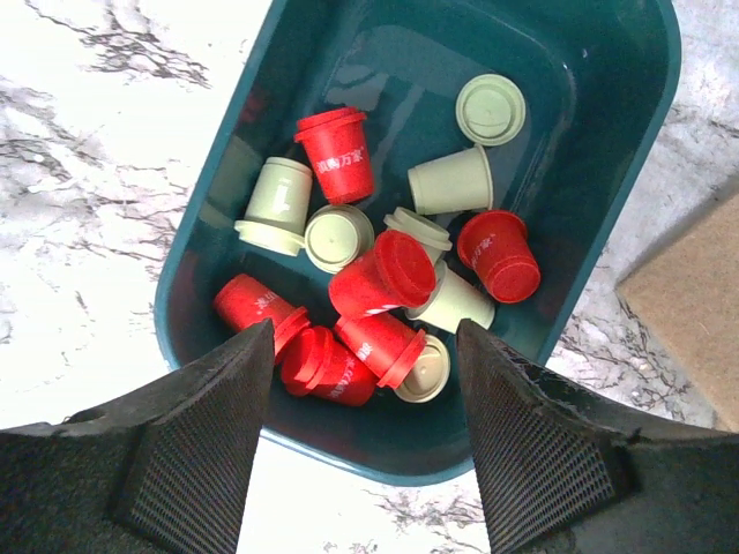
Question: How far is the fingertip position from the teal storage basket at (612,196)?
Answer: The fingertips are 128 mm from the teal storage basket at (612,196).

